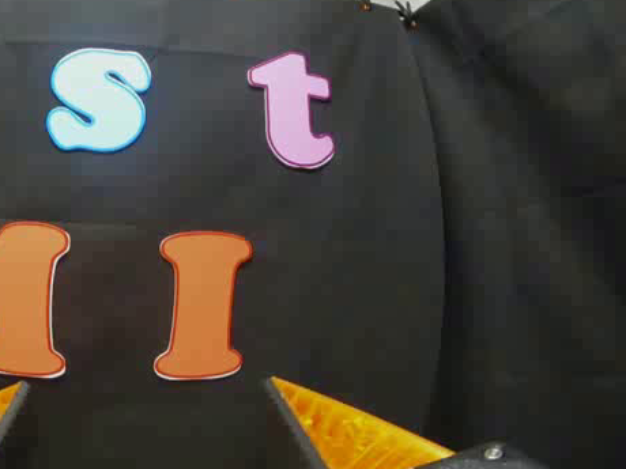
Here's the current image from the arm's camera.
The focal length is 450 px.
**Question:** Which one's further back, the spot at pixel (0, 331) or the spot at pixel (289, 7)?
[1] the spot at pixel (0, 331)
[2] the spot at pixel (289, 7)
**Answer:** 2

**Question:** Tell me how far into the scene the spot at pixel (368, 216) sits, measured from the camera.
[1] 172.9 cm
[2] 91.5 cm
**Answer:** 2

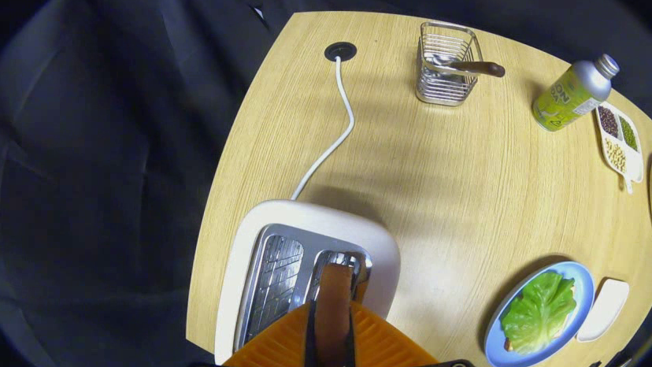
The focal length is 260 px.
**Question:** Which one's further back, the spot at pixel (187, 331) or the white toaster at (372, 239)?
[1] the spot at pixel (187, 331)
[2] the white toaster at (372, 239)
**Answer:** 1

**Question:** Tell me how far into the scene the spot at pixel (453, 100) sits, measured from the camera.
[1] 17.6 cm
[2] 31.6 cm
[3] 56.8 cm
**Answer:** 2

